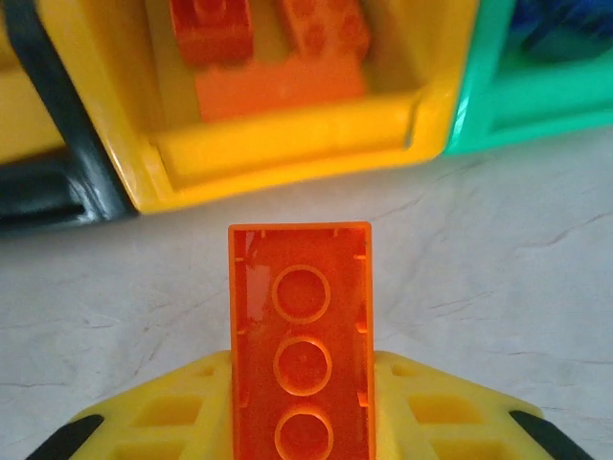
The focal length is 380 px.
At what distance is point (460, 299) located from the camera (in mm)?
174

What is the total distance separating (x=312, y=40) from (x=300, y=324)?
4.99 inches

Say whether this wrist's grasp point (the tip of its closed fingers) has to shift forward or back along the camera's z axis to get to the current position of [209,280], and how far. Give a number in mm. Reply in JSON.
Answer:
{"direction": "forward", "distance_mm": 73}

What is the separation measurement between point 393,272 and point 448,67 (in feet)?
0.29

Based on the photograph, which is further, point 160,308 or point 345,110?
point 160,308

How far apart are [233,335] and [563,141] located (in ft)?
0.64

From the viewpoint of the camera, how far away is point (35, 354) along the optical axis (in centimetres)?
15.5

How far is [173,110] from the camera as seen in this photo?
6.58 inches

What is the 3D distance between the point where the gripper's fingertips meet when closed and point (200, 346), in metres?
0.08

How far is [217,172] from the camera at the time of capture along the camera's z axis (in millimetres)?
134

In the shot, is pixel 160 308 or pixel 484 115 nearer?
pixel 484 115

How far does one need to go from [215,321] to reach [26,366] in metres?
0.08

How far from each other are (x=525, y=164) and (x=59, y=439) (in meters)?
0.21

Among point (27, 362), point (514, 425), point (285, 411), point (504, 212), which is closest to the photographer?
point (514, 425)

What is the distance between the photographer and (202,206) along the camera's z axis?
17.0cm

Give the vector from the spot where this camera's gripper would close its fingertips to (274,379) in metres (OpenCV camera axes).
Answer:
(-0.007, -0.002, -0.010)

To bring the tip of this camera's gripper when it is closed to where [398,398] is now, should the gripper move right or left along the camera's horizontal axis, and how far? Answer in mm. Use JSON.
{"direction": "right", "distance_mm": 17}

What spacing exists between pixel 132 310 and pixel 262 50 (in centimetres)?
13.0

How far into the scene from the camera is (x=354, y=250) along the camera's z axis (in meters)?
0.08

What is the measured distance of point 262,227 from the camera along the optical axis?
84 mm

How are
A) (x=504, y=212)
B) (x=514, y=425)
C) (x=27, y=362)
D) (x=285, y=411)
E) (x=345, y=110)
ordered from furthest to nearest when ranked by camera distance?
(x=504, y=212) > (x=27, y=362) > (x=345, y=110) > (x=285, y=411) > (x=514, y=425)

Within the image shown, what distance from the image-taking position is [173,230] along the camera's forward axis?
16.7cm

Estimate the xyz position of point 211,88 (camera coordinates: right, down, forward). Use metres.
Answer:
(-0.033, -0.053, 0.139)

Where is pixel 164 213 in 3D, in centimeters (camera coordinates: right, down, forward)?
(-6.1, -0.8, 16.8)

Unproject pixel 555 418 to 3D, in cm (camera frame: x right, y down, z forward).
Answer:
(11.6, 8.5, 17.0)

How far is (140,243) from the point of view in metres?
0.17

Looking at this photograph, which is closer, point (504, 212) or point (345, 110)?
point (345, 110)
